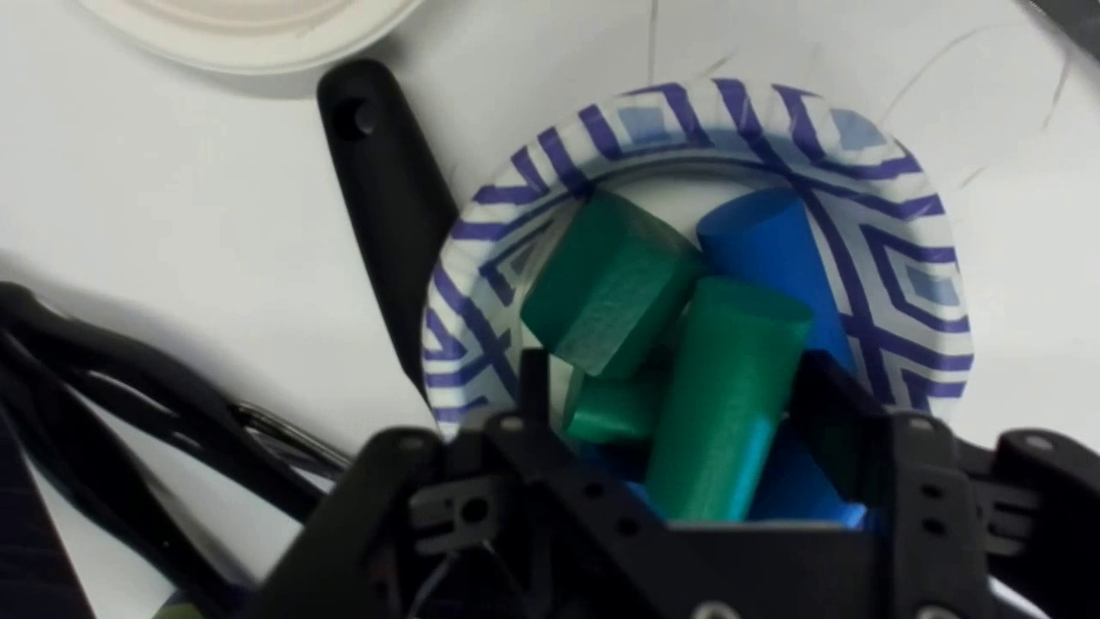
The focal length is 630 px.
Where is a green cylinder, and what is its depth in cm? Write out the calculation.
Pixel: (746, 323)
Edges: (669, 388), (777, 423)
Span in the image = sqrt((777 - 669)^2 + (423 - 388)^2) = 114 px
Physical span: about 2.9 cm
Distance = focal length * physical span / span in the image = 630 * 2.9 / 114 = 16.0 cm
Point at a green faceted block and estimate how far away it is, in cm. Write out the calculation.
Pixel: (608, 295)
Edges: (553, 253), (669, 326)
Span in the image = sqrt((669 - 553)^2 + (326 - 253)^2) = 137 px
Physical span: about 3.8 cm
Distance = focal length * physical span / span in the image = 630 * 3.8 / 137 = 17.5 cm
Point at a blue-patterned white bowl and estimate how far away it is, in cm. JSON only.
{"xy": [731, 127], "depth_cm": 15.2}
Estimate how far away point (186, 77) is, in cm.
20.0
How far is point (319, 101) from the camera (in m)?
0.18
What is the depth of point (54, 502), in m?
0.28
